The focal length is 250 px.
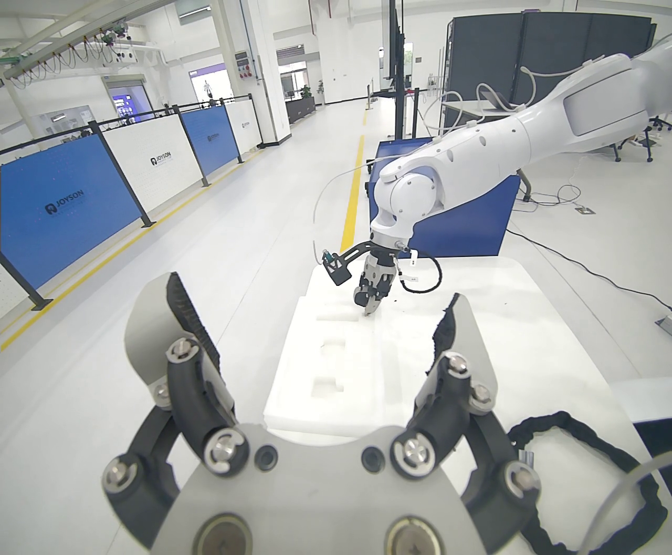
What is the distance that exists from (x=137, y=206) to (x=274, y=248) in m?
2.06

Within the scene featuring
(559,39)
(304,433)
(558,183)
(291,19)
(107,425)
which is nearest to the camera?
(304,433)

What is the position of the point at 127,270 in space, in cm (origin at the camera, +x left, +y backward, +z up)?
(178.1, -225.0, 10.9)

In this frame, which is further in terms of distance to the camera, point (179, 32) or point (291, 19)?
point (291, 19)

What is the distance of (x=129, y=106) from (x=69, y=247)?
521.4cm

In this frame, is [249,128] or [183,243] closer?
[183,243]

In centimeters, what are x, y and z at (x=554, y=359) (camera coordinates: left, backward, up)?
(-44.8, -45.7, -14.8)

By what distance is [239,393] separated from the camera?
1146 millimetres

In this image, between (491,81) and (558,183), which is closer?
(558,183)

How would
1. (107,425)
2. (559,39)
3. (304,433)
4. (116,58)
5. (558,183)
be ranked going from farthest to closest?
(116,58), (559,39), (558,183), (107,425), (304,433)

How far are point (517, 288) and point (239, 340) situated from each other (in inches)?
50.20

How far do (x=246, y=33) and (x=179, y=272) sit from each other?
542.6 centimetres

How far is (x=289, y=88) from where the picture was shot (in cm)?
688.4

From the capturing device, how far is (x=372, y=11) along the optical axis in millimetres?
5673

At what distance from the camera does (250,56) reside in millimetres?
4859

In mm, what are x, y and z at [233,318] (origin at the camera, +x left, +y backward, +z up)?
(543, -1548, -225)

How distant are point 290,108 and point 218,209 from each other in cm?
506.5

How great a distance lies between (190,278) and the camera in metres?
1.98

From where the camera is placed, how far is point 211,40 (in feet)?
17.02

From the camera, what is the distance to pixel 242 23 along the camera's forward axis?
452.2 centimetres

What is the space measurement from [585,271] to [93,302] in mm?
3505

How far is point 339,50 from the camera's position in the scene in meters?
6.26

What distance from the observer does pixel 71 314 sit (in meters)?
1.85
